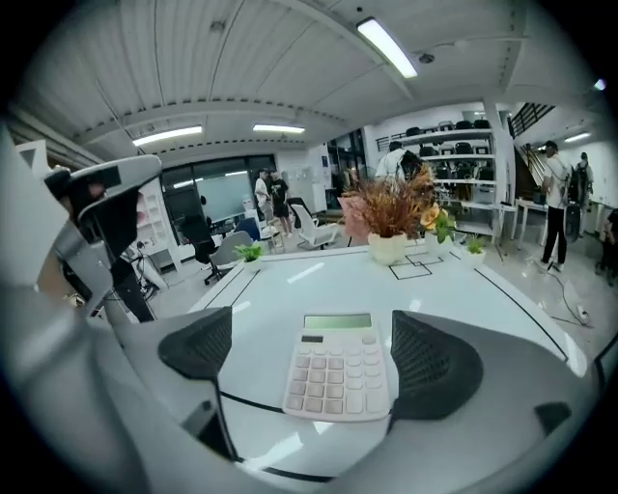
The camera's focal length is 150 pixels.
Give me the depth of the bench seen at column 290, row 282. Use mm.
382 millimetres.
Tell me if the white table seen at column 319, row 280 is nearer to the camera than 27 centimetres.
No.
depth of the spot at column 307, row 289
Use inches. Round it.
13 inches.
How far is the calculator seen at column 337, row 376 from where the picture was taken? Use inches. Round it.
5 inches.
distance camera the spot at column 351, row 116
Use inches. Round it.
115 inches.
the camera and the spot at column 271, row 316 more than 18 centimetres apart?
Yes.
